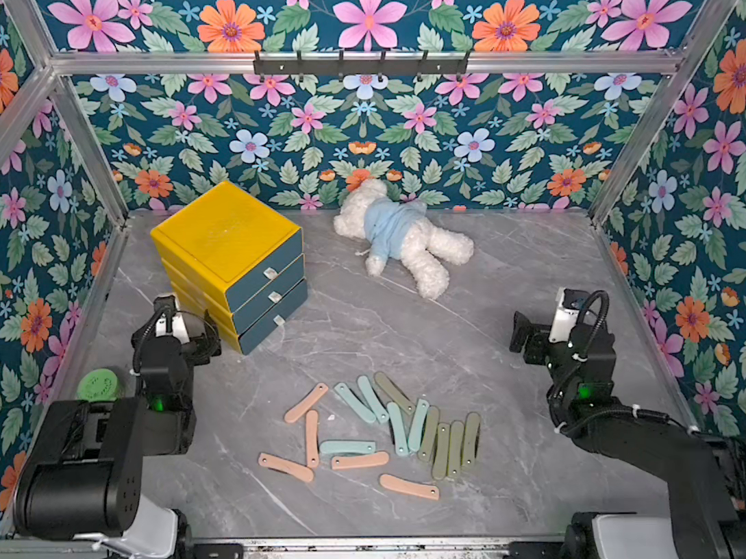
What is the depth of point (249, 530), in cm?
79.4
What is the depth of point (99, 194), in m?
1.182
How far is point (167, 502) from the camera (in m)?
0.819
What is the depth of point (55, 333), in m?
1.012
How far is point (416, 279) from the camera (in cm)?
106.1
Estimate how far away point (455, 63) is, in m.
0.932
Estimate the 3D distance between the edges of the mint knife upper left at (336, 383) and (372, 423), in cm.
9.5
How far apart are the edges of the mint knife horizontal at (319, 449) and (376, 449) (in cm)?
9.8
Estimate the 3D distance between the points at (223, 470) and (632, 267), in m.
0.976
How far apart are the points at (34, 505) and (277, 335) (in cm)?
59.1
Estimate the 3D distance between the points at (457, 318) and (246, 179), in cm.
57.5
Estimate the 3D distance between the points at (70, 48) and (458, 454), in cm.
101.8
